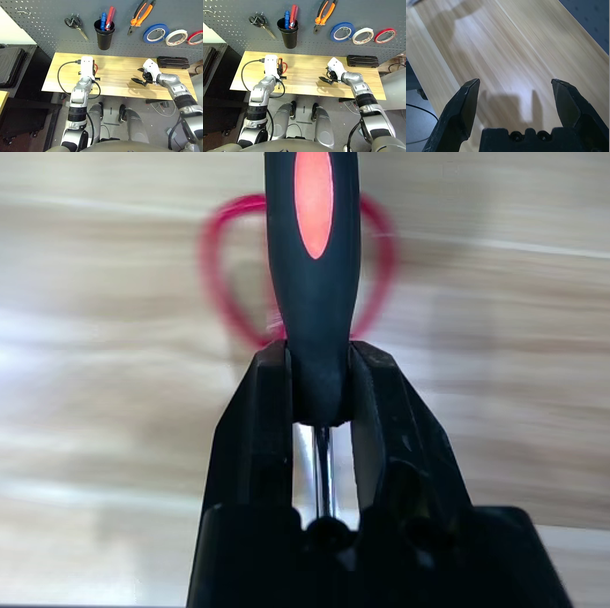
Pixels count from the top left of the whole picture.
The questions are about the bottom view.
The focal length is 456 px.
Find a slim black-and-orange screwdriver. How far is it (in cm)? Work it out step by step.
Pixel: (313, 228)
Edge pixels: (276, 298), (355, 294)
Apparent size = √((355 − 276)² + (298 − 294)²) = 79 px
Real size ≈ 2.0 cm
Depth = focal length × real size / apparent size = 456 × 2.0 / 79 = 11.5 cm
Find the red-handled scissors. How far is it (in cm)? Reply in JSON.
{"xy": [211, 277], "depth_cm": 23.1}
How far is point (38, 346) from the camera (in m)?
0.220
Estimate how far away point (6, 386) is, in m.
0.215
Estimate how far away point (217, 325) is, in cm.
22.6
